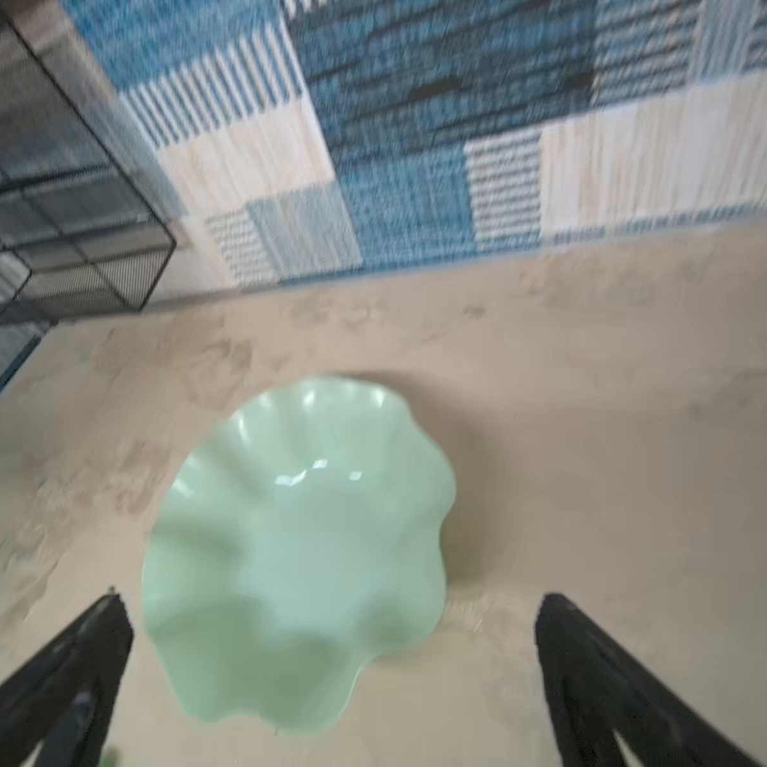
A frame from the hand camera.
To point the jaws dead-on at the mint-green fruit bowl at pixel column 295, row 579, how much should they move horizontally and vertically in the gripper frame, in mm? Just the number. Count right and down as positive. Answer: (-26, 193)
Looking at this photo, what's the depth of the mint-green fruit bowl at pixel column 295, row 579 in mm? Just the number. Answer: 334
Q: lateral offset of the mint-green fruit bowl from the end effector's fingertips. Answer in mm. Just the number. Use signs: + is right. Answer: -26
